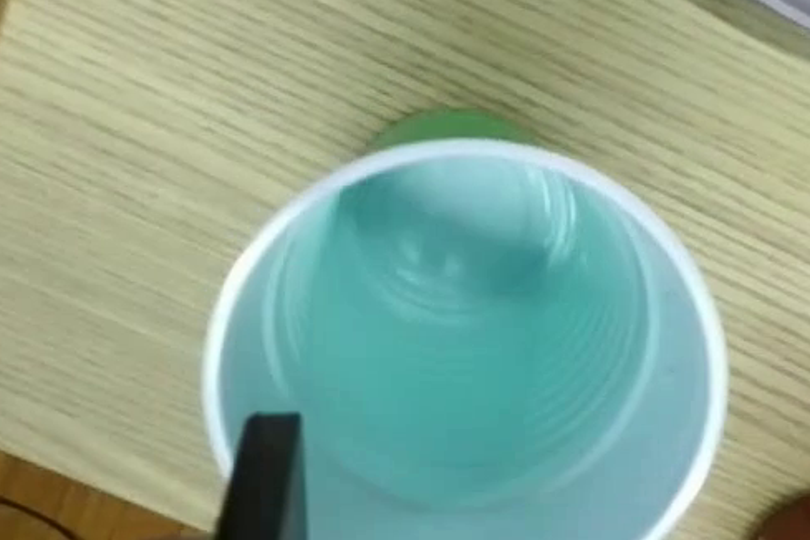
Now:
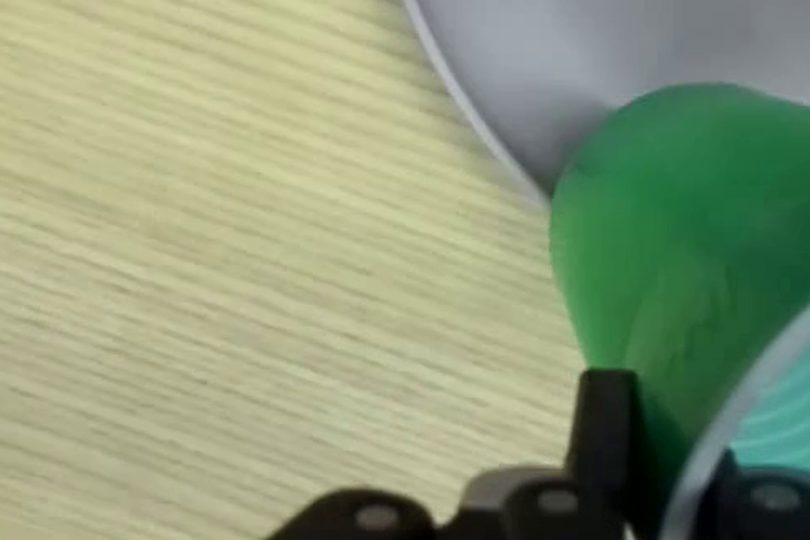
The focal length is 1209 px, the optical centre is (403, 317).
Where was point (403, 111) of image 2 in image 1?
out of view
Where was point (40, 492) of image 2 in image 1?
[152, 187]
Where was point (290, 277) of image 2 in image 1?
out of view
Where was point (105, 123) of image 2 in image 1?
out of view
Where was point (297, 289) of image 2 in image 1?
out of view
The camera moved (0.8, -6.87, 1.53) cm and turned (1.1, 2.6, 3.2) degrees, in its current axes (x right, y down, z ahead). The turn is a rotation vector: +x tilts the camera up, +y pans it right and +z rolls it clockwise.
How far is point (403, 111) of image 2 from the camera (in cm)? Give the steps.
Match in image 1: out of view, so can't triangulate
Estimated depth ≈ 27.6 cm
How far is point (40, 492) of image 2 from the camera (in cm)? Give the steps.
Match in image 1: (152, 187)
Lens distortion: small
With the camera's turn undone = (152, 187) rotated by (-1.1, -2.6, -3.2) degrees = (88, 225)
Shift in y = 225 - 492 = -267 px
Pixels from centre = 225 - 317 = -92 px
Depth = (focal length · move down - pixels from centre · move ahead) / shift = (1209 · (-6.87) - (-92) · 1.53) / (-267) = (-8305.83 - (-140.76)) / (-267) = -8165.07 / (-267) = 30.6 cm
